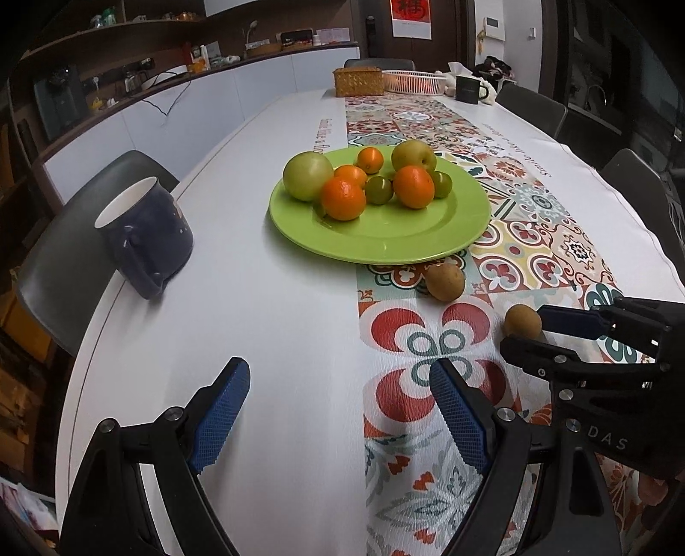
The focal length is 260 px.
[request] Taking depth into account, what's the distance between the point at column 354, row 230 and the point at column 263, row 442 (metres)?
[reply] around 0.176 metres
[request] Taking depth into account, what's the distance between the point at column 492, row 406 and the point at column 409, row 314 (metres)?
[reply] around 0.101 metres
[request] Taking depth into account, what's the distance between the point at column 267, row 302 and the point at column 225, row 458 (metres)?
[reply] around 0.115 metres
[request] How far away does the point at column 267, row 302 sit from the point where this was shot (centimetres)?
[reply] around 19.1 centimetres
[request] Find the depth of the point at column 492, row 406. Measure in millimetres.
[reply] around 75 millimetres
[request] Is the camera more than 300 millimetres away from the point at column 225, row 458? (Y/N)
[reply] N
